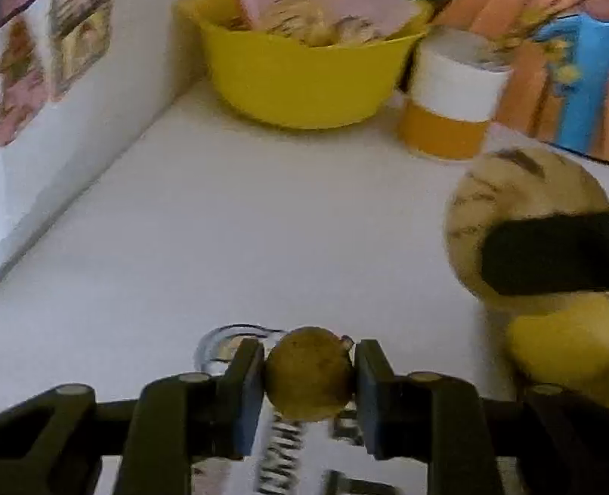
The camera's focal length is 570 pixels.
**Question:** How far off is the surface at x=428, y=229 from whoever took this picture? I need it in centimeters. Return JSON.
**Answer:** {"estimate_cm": 38.7}

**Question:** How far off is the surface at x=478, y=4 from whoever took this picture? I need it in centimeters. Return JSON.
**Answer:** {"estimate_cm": 71.8}

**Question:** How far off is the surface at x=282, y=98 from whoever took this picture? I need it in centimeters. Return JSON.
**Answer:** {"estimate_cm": 43.0}

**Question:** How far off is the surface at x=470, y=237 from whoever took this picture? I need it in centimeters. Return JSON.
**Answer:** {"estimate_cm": 14.5}

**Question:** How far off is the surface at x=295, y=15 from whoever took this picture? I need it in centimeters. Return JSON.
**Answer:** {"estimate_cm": 38.3}

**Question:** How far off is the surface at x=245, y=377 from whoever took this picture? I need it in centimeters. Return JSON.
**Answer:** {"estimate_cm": 11.8}

